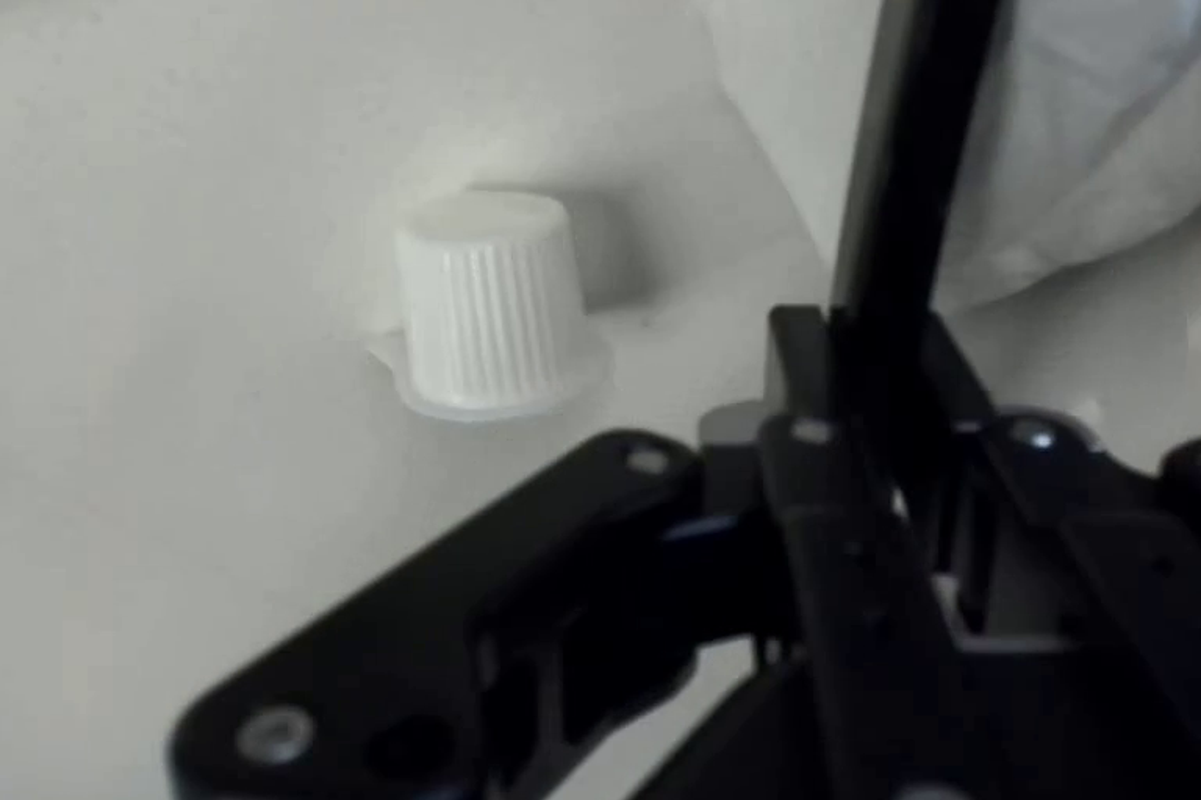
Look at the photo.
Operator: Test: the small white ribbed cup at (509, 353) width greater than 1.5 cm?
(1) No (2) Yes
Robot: (2) Yes
